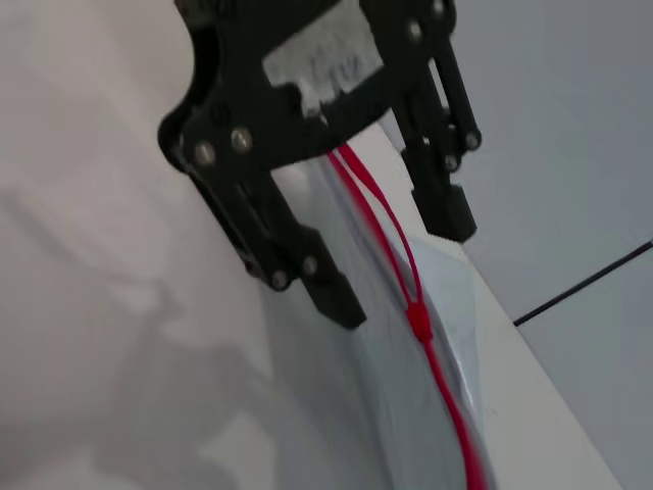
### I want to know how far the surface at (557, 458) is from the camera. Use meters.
0.409 metres

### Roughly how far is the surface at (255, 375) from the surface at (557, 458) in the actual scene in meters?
0.220 metres

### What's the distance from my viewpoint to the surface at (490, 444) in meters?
0.382 metres

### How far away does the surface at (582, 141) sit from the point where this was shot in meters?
0.398 metres

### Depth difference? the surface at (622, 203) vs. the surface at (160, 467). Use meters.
0.118 metres

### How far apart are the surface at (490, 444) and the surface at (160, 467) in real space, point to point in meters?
0.205 metres

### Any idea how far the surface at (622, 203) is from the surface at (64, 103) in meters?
0.336 metres

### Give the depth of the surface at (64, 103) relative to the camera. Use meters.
0.345 metres

